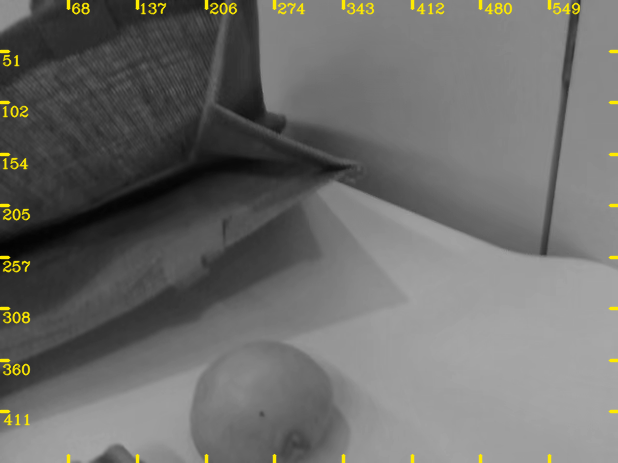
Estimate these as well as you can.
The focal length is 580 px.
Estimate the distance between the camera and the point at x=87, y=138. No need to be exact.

40 centimetres

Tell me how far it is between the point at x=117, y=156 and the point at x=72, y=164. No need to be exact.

3 centimetres

